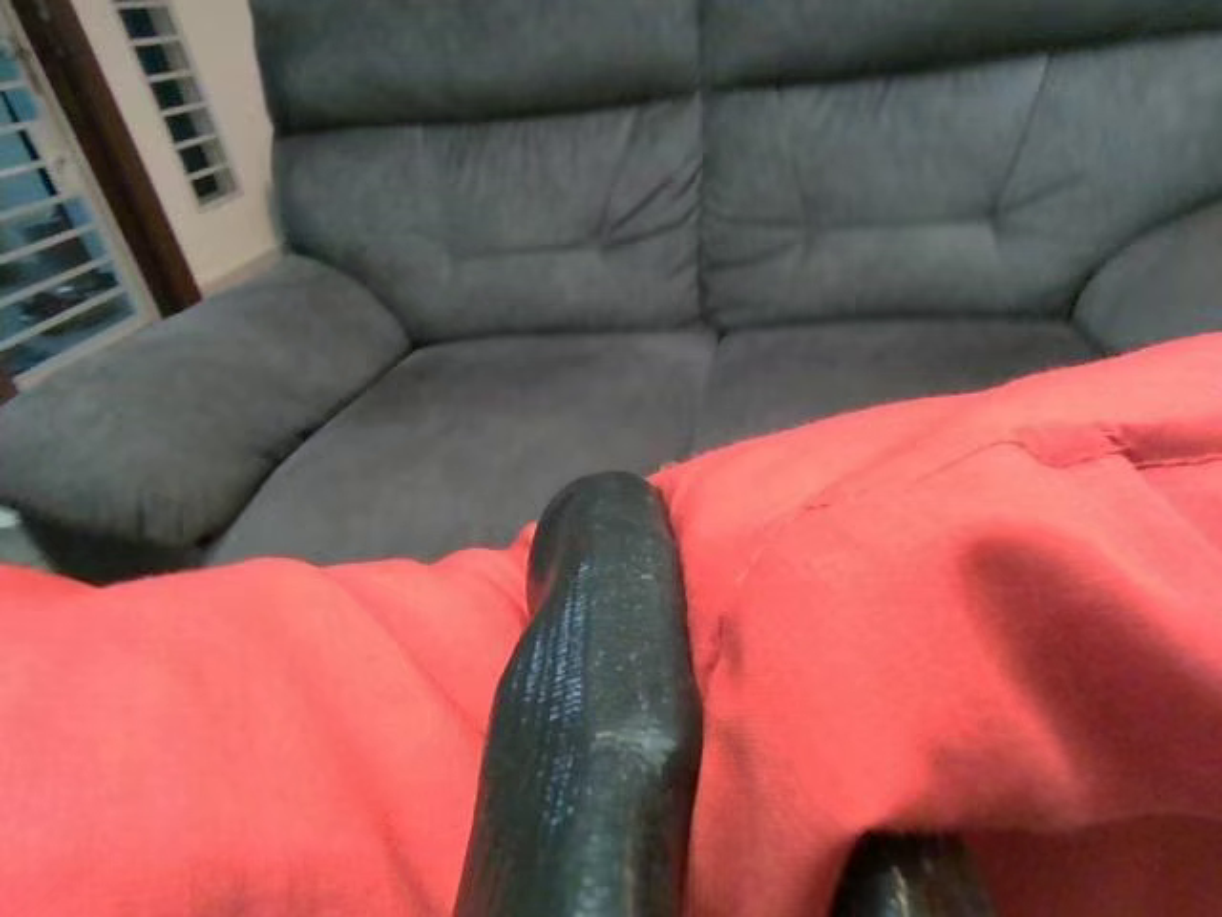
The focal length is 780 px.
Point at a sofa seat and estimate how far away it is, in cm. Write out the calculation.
Pixel: (451, 453)
Opposite edges: (276, 472), (694, 417)
Size in pixels = sqrt((694 - 276)^2 + (472 - 417)^2) = 422 px
Real size: about 48.0 cm
Distance from the camera = focal length * real size / size in pixels = 780 * 48.0 / 422 = 88.7 cm
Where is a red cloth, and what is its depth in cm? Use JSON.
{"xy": [957, 597], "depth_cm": 5.6}
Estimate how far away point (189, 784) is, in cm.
7.1
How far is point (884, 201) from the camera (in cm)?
99.6
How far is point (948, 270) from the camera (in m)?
0.99
